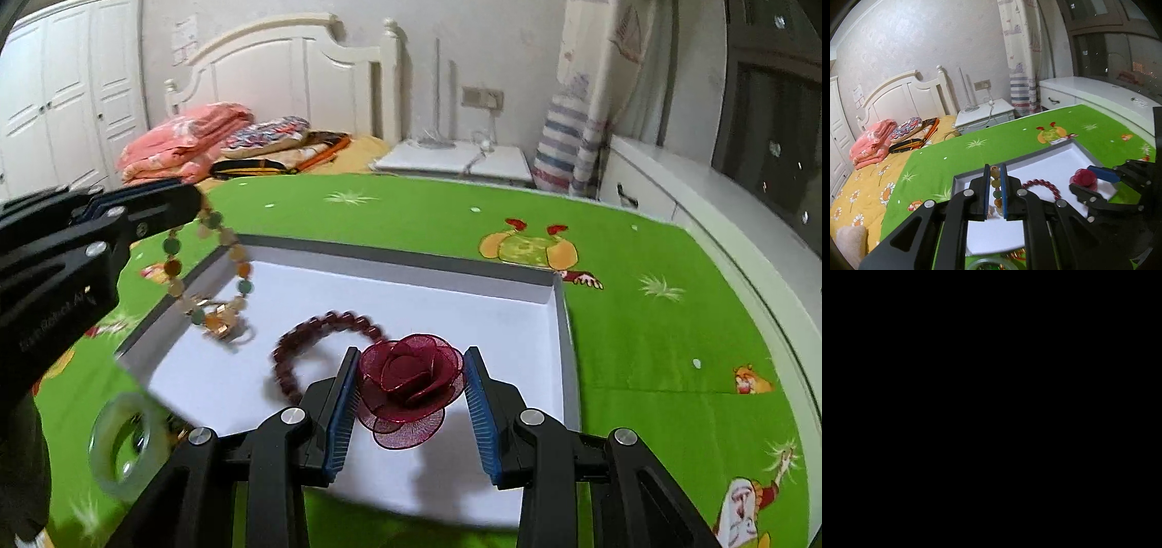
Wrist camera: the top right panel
Estimate the distance from the camera to the point at (1010, 167). Use metres. Just the number.
Answer: 0.272
Estimate the distance from the camera to the point at (897, 138). Use metres. Just the number.
Answer: 0.856
Estimate the distance from the camera to the point at (1006, 110). Use metres. Just the number.
Answer: 1.054
Estimate the distance from the camera to the white cabinet at (1089, 91). Use metres. Just the number.
Answer: 0.457
